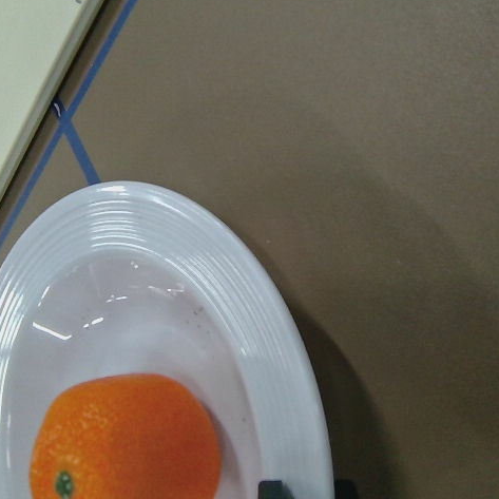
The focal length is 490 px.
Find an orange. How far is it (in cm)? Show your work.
Pixel: (130, 436)
Edge pixels: (37, 436), (216, 436)
Size in pixels = 216 - 37 = 179 px
Physical size ≈ 6.4 cm
Distance from the camera = focal length · physical size / size in pixels = 490 · 6.4 / 179 = 17.5 cm
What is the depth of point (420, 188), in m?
0.168
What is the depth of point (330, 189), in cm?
19.1
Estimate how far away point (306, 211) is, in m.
0.198
